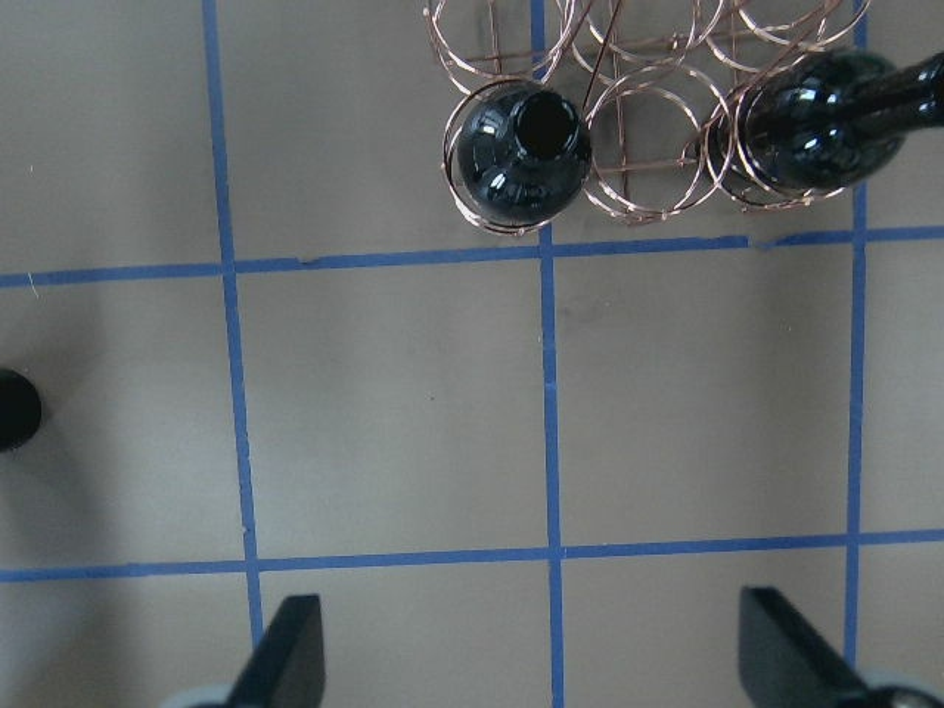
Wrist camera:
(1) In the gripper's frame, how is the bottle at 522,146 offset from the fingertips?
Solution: 0.6 cm to the right, 12.9 cm up and 11.7 cm forward.
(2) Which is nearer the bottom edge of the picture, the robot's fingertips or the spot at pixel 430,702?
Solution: The spot at pixel 430,702.
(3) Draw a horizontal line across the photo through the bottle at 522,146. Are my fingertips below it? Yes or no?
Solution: Yes.
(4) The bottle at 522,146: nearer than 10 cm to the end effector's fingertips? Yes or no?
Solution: No.
